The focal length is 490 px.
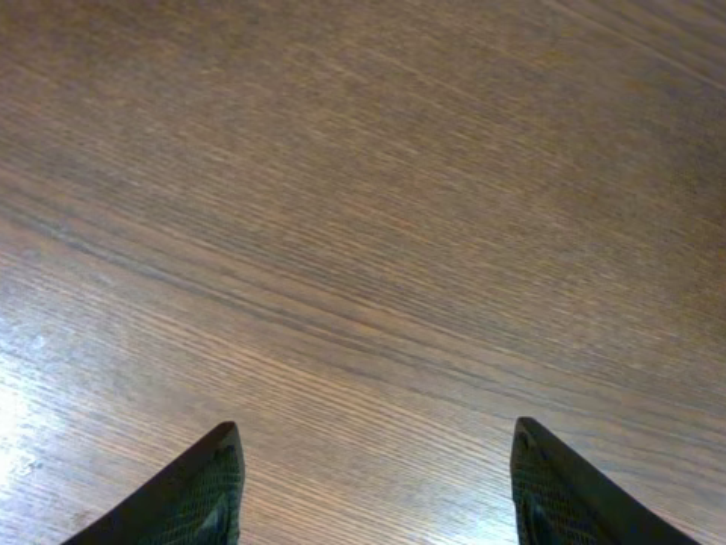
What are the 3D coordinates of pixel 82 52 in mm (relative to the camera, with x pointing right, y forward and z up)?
(-112, 199, 88)

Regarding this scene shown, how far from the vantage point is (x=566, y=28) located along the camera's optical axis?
19.5 cm

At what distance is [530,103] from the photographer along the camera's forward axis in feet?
0.652

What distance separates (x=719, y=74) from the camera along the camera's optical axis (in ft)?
0.645

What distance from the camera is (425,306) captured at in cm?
20.8

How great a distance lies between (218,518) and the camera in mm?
82

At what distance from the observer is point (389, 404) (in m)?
0.212

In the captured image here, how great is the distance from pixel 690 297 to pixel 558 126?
0.094 metres

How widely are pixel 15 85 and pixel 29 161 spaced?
30mm

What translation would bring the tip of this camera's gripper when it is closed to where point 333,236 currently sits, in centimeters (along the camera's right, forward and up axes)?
(-1.5, 11.0, 4.9)

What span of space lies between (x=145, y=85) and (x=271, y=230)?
0.251 ft

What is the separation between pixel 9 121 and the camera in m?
0.202

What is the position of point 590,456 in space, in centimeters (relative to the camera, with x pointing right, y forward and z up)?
(10.1, 21.4, -8.2)

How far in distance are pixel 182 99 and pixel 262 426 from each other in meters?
0.140

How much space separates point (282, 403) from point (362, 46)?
15.2cm

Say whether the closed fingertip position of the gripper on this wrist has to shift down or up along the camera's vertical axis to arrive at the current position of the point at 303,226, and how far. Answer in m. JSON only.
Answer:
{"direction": "up", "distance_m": 0.053}

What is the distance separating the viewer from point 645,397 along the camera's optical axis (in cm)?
21.1

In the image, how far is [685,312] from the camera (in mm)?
207

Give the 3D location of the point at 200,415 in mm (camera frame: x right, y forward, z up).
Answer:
(-70, 214, -62)

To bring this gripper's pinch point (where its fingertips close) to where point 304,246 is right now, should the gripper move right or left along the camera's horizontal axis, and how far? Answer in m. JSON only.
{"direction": "left", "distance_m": 0.027}

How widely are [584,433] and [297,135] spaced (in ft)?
0.585

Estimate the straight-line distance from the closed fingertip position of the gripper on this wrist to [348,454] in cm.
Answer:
12.8
